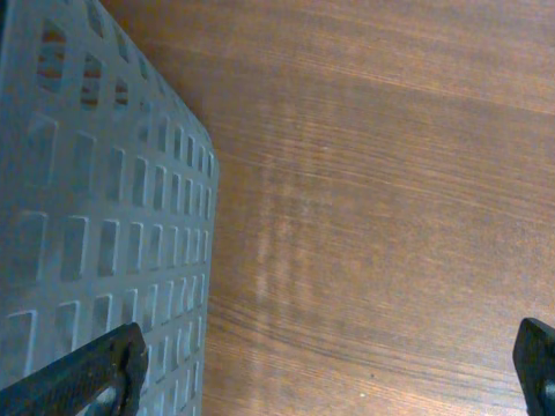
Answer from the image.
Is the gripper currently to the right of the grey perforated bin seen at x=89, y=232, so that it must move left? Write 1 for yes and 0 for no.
1

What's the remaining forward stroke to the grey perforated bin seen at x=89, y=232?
about 0.07 m

